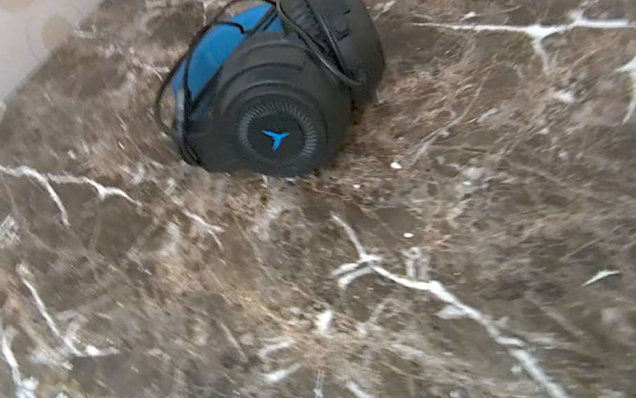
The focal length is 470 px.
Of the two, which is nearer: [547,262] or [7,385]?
[547,262]

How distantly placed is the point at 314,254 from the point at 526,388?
14.1 centimetres

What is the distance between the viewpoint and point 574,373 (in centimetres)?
25.9

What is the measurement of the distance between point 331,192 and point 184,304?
0.136 metres

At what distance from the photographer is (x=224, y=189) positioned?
392 millimetres

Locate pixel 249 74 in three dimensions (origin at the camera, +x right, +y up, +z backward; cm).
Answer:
(-4.8, 7.7, -31.0)

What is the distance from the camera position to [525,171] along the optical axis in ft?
1.083

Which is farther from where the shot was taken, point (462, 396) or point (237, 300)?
point (237, 300)

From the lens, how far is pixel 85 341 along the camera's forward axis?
34.2 cm

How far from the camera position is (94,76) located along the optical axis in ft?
1.853

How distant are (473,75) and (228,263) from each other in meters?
0.231

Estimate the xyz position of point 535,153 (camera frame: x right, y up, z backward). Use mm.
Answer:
(136, 27, -335)

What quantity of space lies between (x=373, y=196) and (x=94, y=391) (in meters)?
0.242

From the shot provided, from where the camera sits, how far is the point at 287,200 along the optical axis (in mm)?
368

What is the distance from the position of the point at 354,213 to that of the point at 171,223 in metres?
0.156

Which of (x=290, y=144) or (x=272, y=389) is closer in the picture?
(x=272, y=389)

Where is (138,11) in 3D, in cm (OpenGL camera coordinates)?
(-25.5, 24.7, -62.8)

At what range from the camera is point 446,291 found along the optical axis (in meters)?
0.297

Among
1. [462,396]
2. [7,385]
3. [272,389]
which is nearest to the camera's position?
[462,396]

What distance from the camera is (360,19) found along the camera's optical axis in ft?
1.095

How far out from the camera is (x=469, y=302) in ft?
0.953

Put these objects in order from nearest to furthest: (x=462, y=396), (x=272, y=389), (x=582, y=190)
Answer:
(x=462, y=396) → (x=272, y=389) → (x=582, y=190)

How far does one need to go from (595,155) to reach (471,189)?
0.072 m
